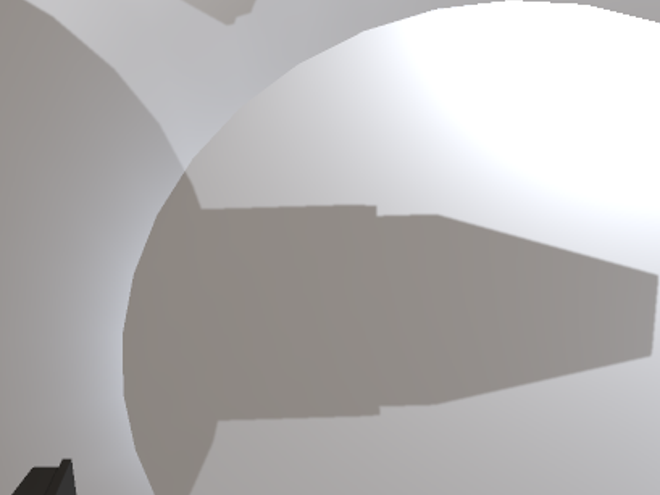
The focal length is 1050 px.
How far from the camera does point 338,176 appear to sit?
12.8 centimetres

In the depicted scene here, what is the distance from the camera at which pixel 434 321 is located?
13.5 centimetres

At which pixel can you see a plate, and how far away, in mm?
(420, 231), 131 mm

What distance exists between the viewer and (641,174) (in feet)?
0.421

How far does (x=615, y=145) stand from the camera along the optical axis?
12.7cm

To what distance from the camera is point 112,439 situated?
0.140 metres

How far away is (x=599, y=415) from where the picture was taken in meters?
0.140

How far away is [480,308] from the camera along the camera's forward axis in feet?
0.442

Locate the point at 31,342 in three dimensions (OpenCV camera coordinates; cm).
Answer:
(-3.7, 1.2, 13.1)

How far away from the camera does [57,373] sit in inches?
5.26
